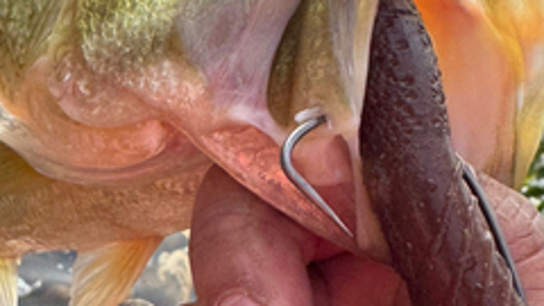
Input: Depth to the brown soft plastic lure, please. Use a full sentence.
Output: Seen from the camera, the brown soft plastic lure lies at a depth of 28.1 cm.
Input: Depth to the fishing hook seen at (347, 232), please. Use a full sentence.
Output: Seen from the camera, the fishing hook seen at (347, 232) lies at a depth of 29.6 cm.
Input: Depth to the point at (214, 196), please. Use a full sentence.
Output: Seen from the camera, the point at (214, 196) lies at a depth of 32.6 cm.
